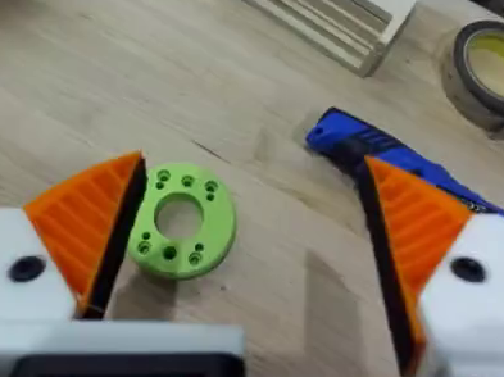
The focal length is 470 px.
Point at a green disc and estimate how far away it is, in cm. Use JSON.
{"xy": [177, 258], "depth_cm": 34.1}
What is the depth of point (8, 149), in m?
0.37
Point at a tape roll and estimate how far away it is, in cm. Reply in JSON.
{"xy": [500, 78], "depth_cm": 48.1}
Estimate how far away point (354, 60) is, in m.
0.45
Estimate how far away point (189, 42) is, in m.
0.44
